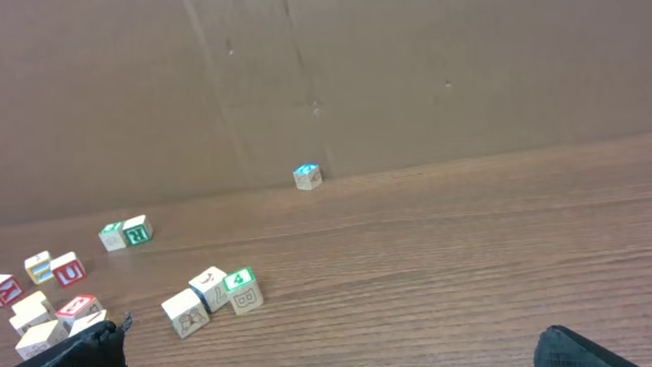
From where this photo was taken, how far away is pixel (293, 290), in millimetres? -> The camera is 417 millimetres from pixel (293, 290).
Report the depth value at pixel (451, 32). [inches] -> Around 20.8 inches.
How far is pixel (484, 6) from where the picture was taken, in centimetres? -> It's roughly 50.7 centimetres from the lens.
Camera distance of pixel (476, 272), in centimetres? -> It's roughly 37.0 centimetres from the lens.
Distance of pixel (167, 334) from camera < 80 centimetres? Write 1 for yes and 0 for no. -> 1
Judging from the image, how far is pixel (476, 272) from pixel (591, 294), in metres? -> I get 0.092 metres.
